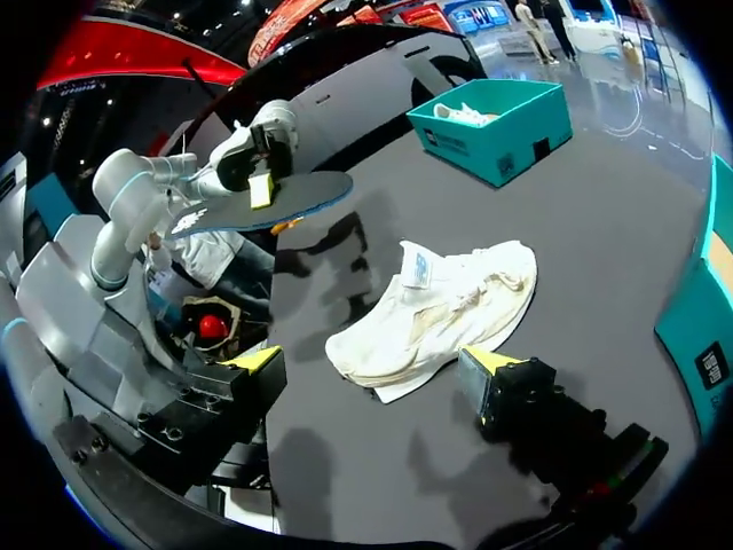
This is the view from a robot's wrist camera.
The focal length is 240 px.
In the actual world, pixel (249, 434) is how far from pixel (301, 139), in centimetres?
262.1 cm.
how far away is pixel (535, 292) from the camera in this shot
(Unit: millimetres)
275 mm.
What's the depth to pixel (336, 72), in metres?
1.842 m.
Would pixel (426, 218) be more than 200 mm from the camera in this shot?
Yes.
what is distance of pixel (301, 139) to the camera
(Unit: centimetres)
220.7 cm.
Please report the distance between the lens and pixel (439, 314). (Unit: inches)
9.1 in.
